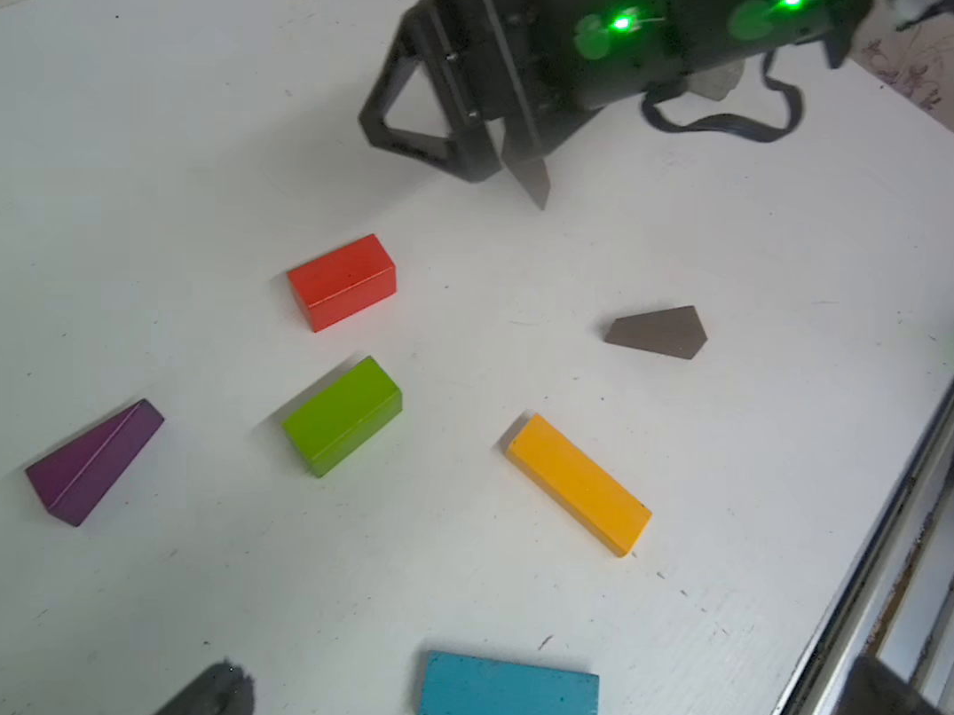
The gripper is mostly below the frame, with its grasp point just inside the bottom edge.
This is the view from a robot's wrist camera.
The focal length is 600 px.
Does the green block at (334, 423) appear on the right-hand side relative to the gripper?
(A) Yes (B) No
B
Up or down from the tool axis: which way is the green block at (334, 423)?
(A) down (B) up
A
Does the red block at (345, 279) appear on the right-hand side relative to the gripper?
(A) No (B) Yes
A
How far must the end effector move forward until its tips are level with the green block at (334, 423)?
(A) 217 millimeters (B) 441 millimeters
A
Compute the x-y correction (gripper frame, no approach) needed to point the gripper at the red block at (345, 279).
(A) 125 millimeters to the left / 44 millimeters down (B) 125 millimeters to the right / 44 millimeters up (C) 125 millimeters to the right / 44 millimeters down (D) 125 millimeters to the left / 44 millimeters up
A
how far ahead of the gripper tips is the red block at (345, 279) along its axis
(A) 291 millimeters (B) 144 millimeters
A
